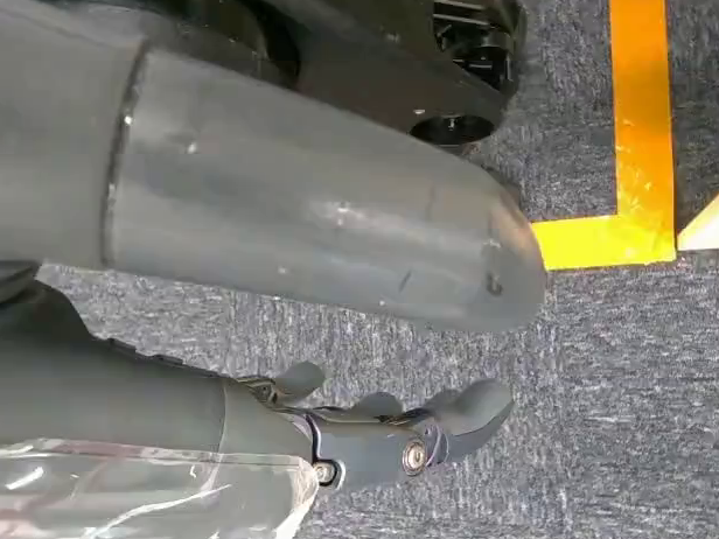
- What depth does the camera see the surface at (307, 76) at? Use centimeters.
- approx. 21.3 cm
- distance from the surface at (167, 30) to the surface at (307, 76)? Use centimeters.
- approx. 7.7 cm
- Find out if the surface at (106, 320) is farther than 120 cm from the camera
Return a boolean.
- false
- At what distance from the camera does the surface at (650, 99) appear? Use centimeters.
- approx. 60.7 cm
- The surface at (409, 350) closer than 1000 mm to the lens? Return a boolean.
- true
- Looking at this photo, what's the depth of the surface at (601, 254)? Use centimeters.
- approx. 61.4 cm
